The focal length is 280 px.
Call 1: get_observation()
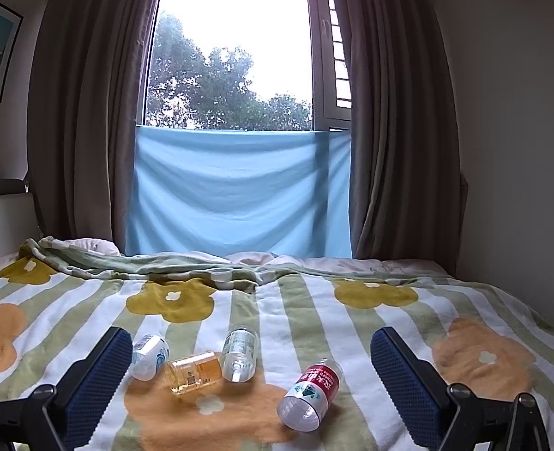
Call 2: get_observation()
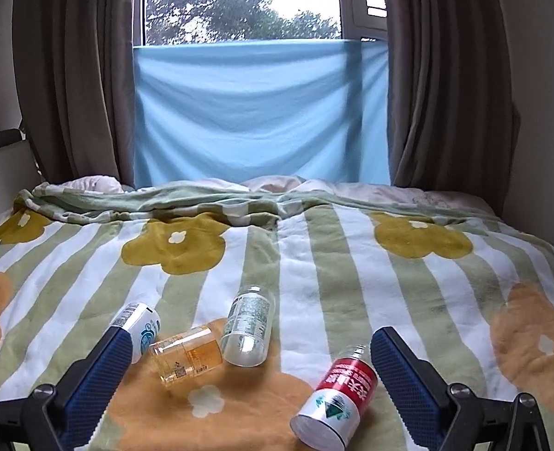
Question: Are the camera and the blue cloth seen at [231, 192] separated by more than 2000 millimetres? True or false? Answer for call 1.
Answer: false

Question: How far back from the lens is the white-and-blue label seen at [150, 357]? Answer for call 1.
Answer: 402 millimetres

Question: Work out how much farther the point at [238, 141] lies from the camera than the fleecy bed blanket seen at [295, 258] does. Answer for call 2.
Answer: 571 millimetres

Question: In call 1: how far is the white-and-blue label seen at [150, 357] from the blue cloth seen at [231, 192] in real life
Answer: 982 millimetres

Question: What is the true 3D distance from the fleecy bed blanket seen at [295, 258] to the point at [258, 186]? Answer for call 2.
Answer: 414 millimetres

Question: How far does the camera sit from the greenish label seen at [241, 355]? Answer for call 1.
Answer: 431 millimetres

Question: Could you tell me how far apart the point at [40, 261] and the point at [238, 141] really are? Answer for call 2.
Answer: 861 millimetres

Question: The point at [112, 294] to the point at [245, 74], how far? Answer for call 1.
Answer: 1174 millimetres

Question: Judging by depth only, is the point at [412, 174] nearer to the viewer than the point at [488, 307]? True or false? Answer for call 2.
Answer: false

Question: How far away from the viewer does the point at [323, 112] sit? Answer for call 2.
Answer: 1092 millimetres

